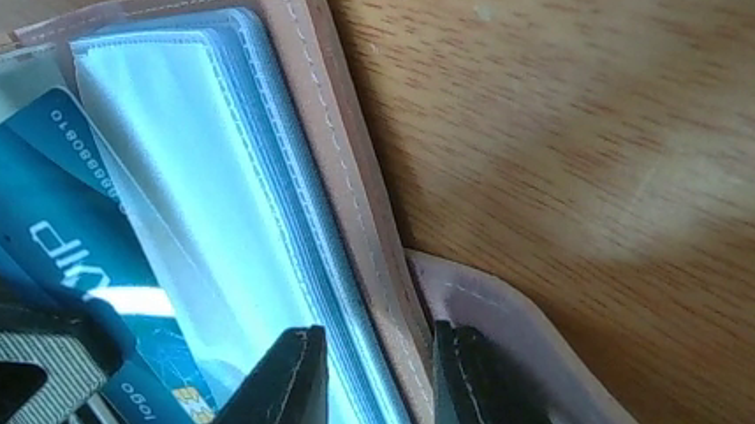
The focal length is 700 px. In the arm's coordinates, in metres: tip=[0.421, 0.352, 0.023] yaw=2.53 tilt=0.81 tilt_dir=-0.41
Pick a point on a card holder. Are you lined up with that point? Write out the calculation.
Card holder: pixel (197, 139)
Going straight down, the gripper lands at: (399, 346)
Error right in the picture ≈ -0.037 m
Error up in the picture ≈ 0.021 m
Picture right, in the arm's axes = (cos(yaw), sin(yaw)) = (cos(2.53), sin(2.53)) = (-0.819, 0.574)
Picture up, in the arm's axes = (-sin(yaw), cos(yaw)) = (-0.574, -0.819)
Move = error right × picture right + error up × picture up = -0.037 × (-0.819, 0.574) + 0.021 × (-0.574, -0.819) = (0.018, -0.038) m
Goal = tip + move = (0.421, 0.352) + (0.018, -0.038) = (0.439, 0.314) m
Distance to move = √(0.018² + (-0.038)²) = 0.042 m
Lined up (within 0.02 m)? 0.042 ≥ 0.02, so no
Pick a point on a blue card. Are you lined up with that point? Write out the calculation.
Blue card: pixel (39, 210)
Going straight down, the gripper lands at: (399, 346)
Error right in the picture ≈ -0.085 m
Error up in the picture ≈ -0.015 m (measured parallel to the ground, though from here the point appears above the landing spot)
Picture right, in the arm's axes = (cos(yaw), sin(yaw)) = (cos(2.53), sin(2.53)) = (-0.819, 0.574)
Picture up, in the arm's axes = (-sin(yaw), cos(yaw)) = (-0.574, -0.819)
Move = error right × picture right + error up × picture up = -0.085 × (-0.819, 0.574) + (-0.015) × (-0.574, -0.819) = (0.078, -0.037) m
Goal = tip + move = (0.421, 0.352) + (0.078, -0.037) = (0.499, 0.315) m
Distance to move = √(0.078² + (-0.037)²) = 0.086 m
Lined up (within 0.02 m)? 0.086 ≥ 0.02, so no
